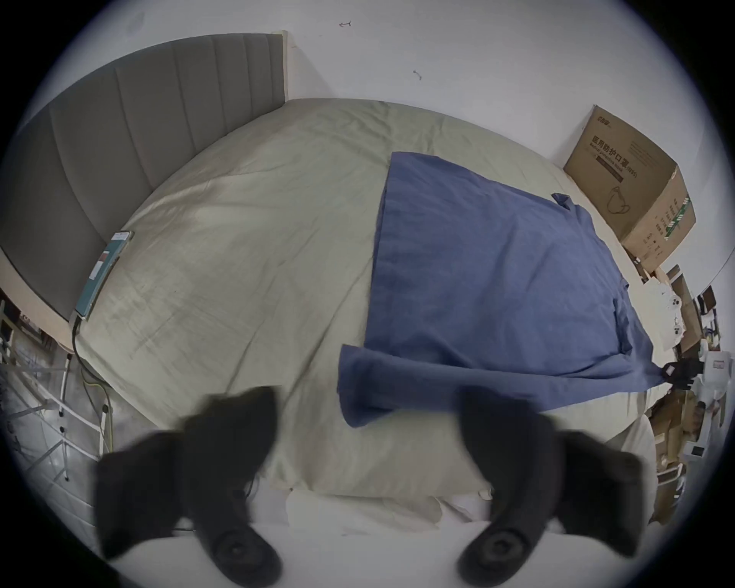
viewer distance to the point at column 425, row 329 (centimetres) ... 18
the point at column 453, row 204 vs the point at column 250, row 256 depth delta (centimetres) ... 8
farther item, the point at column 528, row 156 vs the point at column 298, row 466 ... point at column 528, row 156
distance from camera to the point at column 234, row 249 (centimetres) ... 21
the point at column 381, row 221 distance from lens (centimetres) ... 25
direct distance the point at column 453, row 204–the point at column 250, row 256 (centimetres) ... 28
